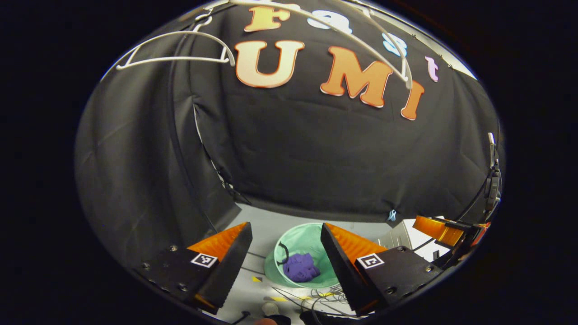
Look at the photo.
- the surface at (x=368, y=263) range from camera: 56mm.
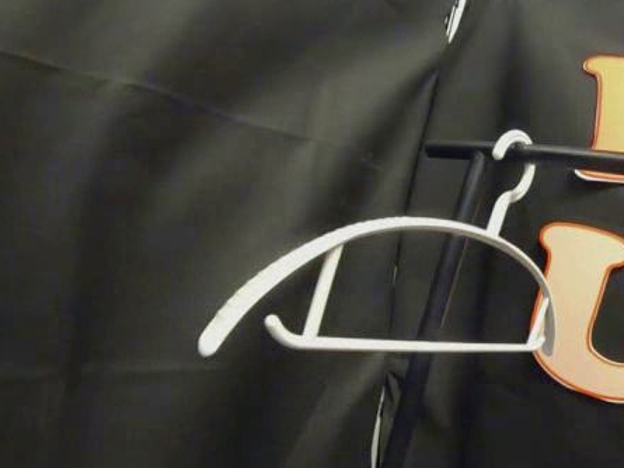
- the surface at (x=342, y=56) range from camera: 802mm.
